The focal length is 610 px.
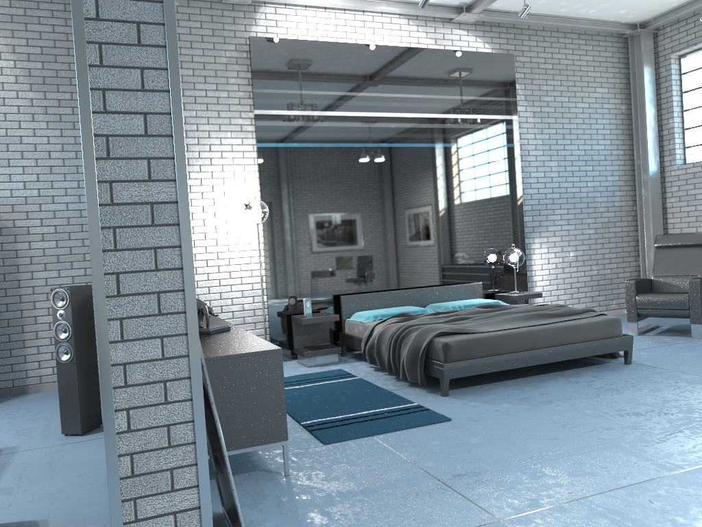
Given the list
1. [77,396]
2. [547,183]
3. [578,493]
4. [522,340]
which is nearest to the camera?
[578,493]

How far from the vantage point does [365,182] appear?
6.95 meters

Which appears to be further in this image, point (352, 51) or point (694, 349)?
point (352, 51)

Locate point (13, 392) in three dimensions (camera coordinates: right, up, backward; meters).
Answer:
(-3.20, -1.22, -5.77)

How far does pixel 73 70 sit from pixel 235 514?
514cm

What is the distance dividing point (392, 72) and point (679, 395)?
4.60m

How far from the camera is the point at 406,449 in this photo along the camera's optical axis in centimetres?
353

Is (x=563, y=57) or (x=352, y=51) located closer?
(x=352, y=51)

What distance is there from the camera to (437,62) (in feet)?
23.9

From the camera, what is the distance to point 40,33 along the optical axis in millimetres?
5858

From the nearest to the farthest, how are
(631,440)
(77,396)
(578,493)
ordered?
(578,493), (631,440), (77,396)

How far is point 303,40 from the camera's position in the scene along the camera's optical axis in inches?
263

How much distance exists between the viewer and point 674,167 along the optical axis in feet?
27.3

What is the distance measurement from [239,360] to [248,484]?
65cm

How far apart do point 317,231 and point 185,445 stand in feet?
15.9

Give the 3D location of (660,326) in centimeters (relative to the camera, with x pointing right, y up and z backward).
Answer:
(370, -76, -726)

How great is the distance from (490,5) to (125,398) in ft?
22.8

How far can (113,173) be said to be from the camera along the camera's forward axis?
1.91 m

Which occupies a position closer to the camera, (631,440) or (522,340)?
(631,440)

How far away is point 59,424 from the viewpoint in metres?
4.60

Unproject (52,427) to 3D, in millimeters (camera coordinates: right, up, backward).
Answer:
(-2219, -1220, -4519)

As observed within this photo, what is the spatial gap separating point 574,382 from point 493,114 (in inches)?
155

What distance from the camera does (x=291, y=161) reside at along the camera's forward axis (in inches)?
261
